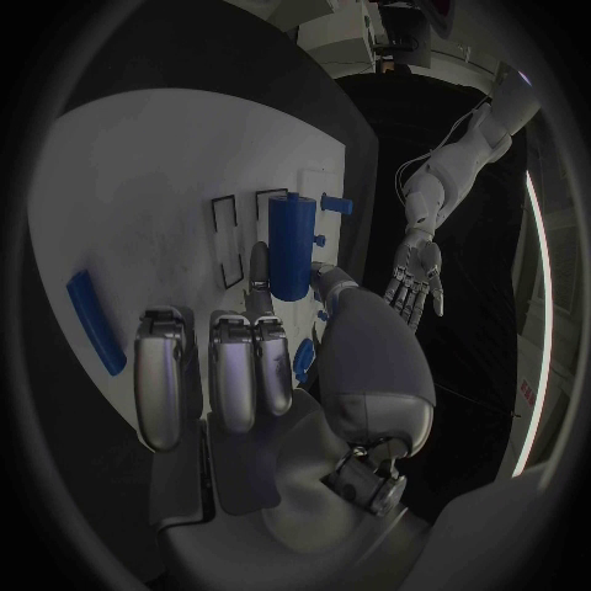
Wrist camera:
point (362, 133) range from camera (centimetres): 32.1
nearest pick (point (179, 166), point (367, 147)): point (179, 166)
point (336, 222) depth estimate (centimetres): 29.5
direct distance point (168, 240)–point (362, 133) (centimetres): 46.0
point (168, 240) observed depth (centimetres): 8.8
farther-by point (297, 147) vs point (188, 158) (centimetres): 7.7
